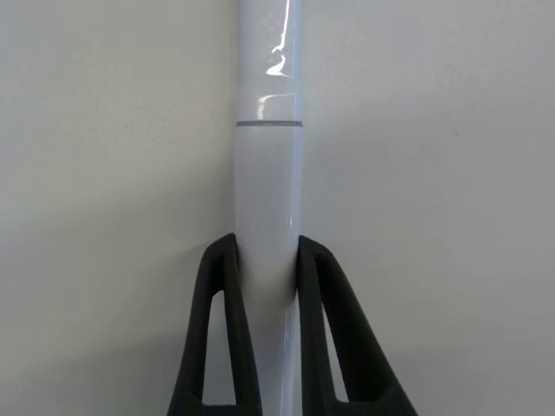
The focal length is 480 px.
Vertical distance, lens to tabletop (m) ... 0.131
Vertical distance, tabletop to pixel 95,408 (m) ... 0.000
